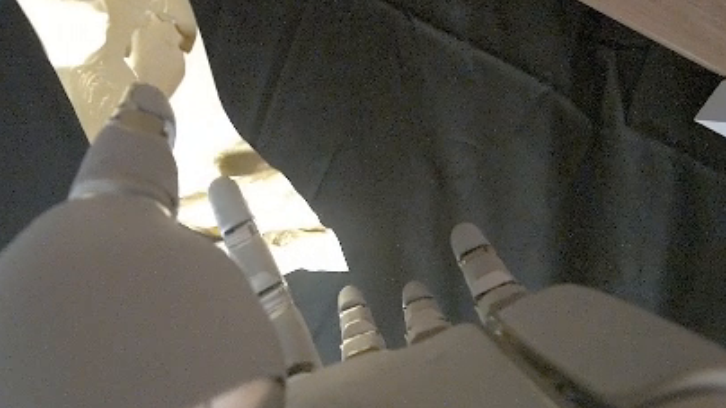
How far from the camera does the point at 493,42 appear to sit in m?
0.538

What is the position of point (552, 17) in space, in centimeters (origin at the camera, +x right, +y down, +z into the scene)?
(21.5, -19.6, 53.4)

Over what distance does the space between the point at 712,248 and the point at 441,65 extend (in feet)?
1.288

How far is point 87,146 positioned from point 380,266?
463 mm

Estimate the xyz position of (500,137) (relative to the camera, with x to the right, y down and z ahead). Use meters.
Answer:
(0.169, -0.073, 0.553)

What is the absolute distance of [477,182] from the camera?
56.0 centimetres

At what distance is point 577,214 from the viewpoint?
56.2 centimetres

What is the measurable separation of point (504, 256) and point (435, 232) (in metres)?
0.095

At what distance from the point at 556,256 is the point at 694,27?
9.96 inches

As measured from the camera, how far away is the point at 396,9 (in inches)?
20.90

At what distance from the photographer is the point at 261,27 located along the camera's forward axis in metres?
0.524

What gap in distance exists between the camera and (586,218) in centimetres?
56.2

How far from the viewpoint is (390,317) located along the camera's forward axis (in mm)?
584

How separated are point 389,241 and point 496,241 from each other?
5.61 inches

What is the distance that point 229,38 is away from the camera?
1.721 feet

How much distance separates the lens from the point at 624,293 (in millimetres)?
570

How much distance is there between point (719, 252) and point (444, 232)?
1.061 ft

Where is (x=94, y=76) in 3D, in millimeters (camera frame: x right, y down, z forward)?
(-114, -49, 161)
